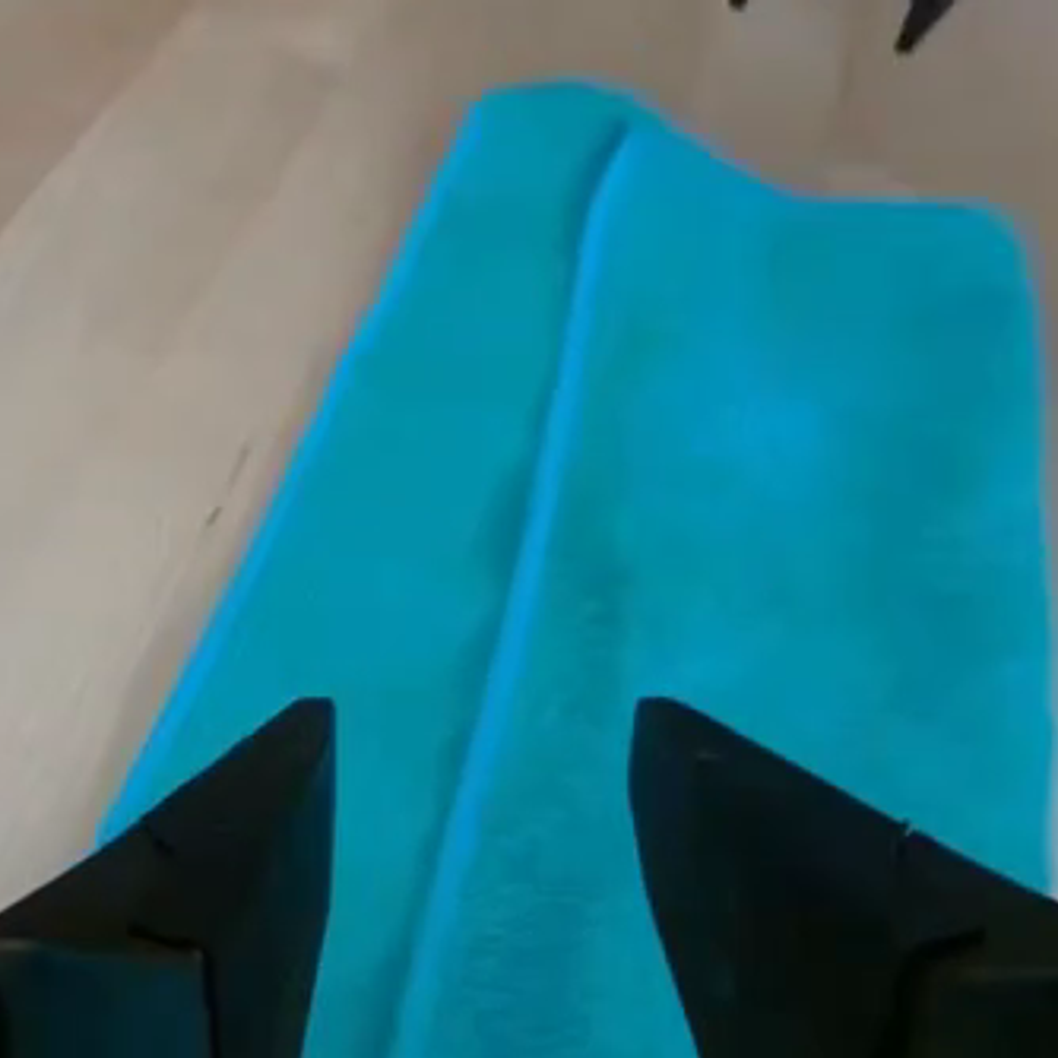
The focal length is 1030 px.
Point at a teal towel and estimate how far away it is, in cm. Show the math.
Location: (666, 479)
Opposite edges: (284, 491), (1045, 881)
Apparent size = sqrt((1045 - 284)^2 + (881 - 491)^2) = 855 px
Physical size: about 17.8 cm
Distance from the camera = focal length * physical size / apparent size = 1030 * 17.8 / 855 = 21.4 cm
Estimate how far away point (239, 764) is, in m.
0.087
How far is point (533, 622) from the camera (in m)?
0.213
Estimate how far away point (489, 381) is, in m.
0.243
